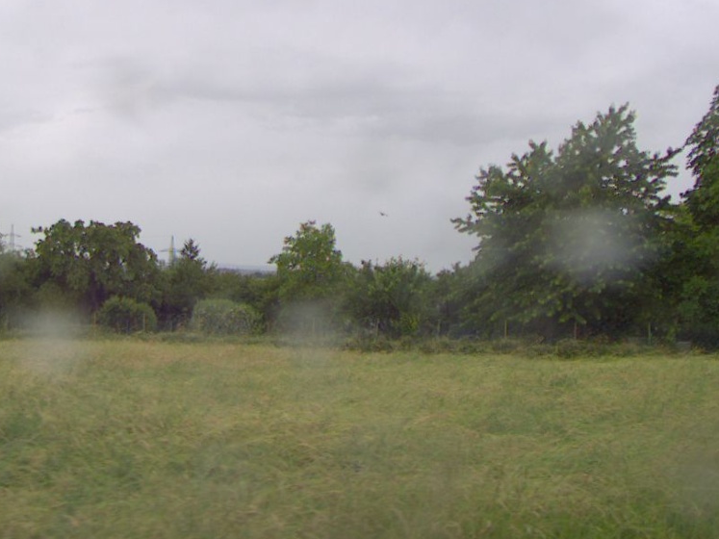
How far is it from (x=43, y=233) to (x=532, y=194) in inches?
1154

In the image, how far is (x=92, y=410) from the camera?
901cm

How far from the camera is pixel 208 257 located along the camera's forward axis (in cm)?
5938

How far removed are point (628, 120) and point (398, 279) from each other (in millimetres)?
9762

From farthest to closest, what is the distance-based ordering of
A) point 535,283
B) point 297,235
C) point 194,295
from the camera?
point 297,235
point 194,295
point 535,283

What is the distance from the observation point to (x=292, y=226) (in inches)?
2173

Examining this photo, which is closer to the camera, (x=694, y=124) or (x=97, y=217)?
(x=694, y=124)

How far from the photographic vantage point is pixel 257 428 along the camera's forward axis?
883 cm

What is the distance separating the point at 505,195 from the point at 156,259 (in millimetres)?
27342

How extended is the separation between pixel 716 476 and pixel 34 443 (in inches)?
193

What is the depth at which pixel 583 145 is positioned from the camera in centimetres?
3725

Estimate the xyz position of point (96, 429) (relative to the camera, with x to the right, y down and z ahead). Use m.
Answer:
(-2.26, 1.33, 7.90)

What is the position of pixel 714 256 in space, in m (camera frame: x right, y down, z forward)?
(11.47, -0.37, 35.04)

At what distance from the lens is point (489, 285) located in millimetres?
37437

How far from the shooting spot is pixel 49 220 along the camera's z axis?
174 feet

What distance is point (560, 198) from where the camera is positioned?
3883 centimetres

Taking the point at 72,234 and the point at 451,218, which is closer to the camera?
the point at 451,218

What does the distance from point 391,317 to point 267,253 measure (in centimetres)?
1925

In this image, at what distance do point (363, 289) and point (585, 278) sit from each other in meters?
10.1

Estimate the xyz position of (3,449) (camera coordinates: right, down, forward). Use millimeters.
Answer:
(-2648, 1296, 6710)

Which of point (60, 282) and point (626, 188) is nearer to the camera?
point (626, 188)

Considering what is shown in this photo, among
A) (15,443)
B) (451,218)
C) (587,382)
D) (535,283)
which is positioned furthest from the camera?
(451,218)

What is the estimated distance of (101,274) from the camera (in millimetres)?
52319
